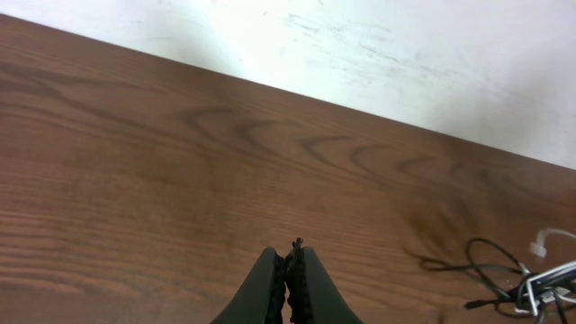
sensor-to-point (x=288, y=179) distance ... 18 in
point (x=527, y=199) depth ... 26 in
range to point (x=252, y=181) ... 17 in
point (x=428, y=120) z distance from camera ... 24 in
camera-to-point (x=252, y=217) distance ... 17 in
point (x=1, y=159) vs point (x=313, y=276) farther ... point (x=1, y=159)
